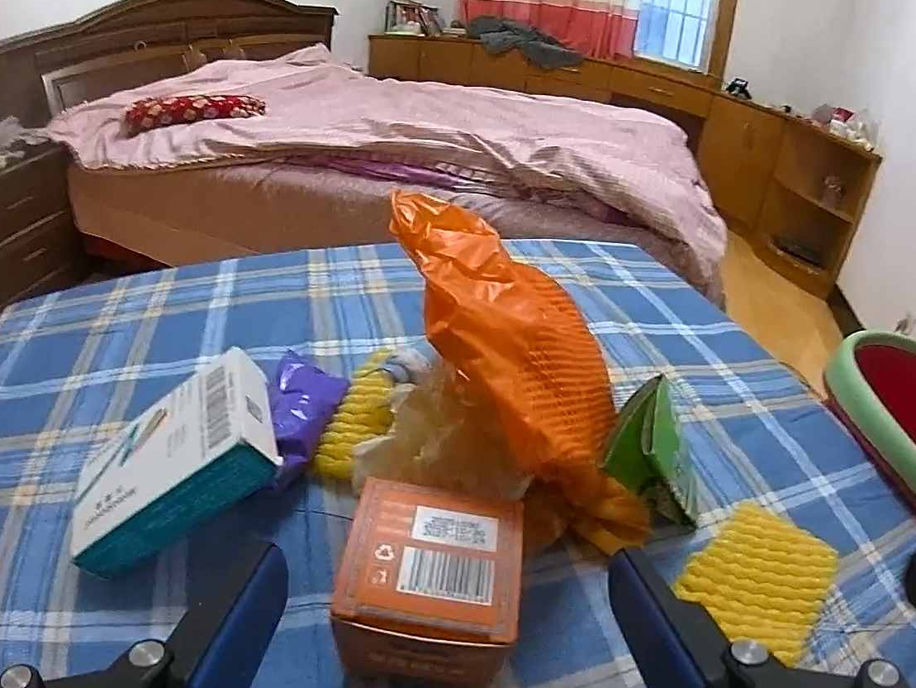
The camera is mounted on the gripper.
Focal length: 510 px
What's the small orange carton at (426, 590)'s width in centimeters? Answer: 4.3
Which is at a greater distance from the camera, the green packet at (647, 452) or the small orange carton at (426, 590)? Answer: green packet
